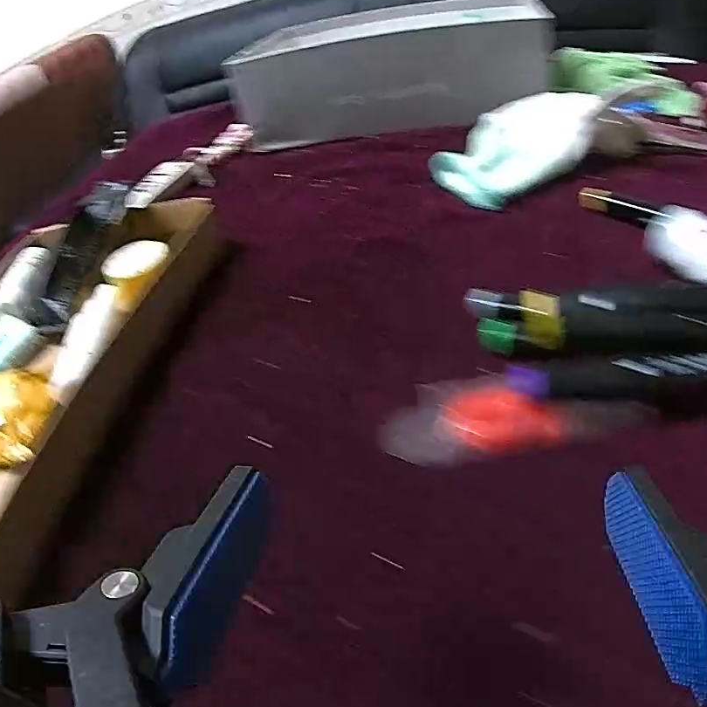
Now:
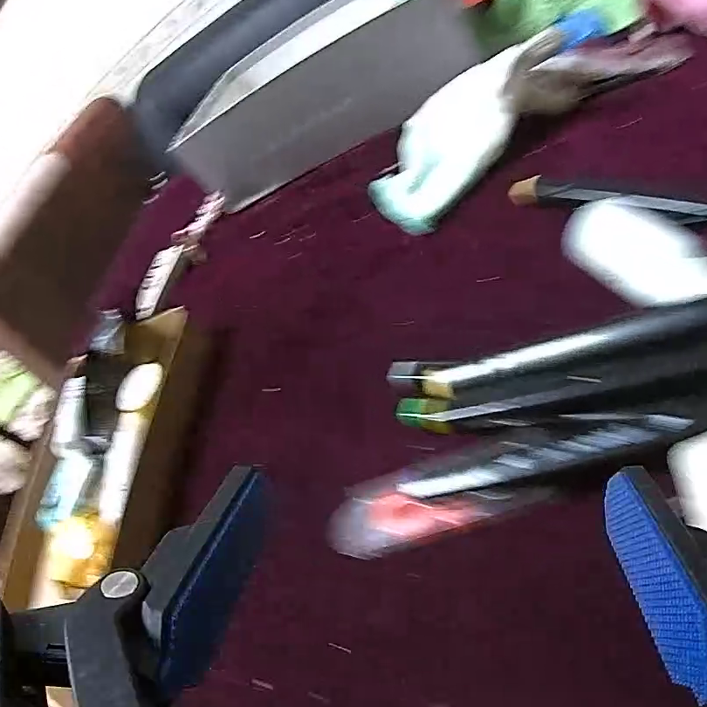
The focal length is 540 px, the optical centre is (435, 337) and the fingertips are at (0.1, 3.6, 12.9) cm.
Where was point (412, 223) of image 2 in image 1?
[476, 198]
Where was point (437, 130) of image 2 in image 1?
[514, 130]
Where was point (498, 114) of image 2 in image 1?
[576, 135]
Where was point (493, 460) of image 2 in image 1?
[613, 366]
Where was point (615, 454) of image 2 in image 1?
out of view
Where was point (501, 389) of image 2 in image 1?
[616, 316]
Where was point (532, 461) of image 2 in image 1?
[651, 371]
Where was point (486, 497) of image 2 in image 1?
[591, 406]
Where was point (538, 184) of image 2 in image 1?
[609, 196]
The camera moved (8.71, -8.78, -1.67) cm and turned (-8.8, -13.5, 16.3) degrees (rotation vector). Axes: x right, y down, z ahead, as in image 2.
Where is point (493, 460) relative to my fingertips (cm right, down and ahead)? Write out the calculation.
In image 1: (613, 366)
Lens distortion: small
Corrected for the turn = (613, 366) rotated by (8.8, 13.5, -16.3) degrees = (759, 204)
Parallax in x = 759 - 493 = 266 px
Pixels from centre = 759 - 435 = 324 px
Depth = (focal length · move right - pixels from centre · move ahead) / parallax = (540 · 8.71 - 324 · (-1.67)) / 266 = (4703.4 - (-541.08)) / 266 = 5244.48 / 266 = 19.7 cm
Right of the camera = (x - centre x) · depth / focal length = (493 - 435) · 19.7 / 540 = 2.1 cm
Down from the camera = (y - centre y) · depth / focal length = (460 - 337) · 19.7 / 540 = 4.5 cm
Offset = (right, down, depth) - fingertips = (2.1, 4.5, 19.7) - (0.1, 3.6, 12.9) = (2.0, 0.9, 6.8) cm
Would the fingertips close on that exact spot? no
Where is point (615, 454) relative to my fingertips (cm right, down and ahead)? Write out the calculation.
In image 1: out of view, so can't triangulate
Depth by eye ≈ 17.3 cm
Right of the camera ≈ 6.1 cm
Down from the camera ≈ 4.0 cm
Offset = (right, down, depth) - fingertips = (6.1, 4.0, 17.3) - (0.1, 3.6, 12.9) = (6.0, 0.4, 4.4) cm
Would the fingertips close on that exact spot? no
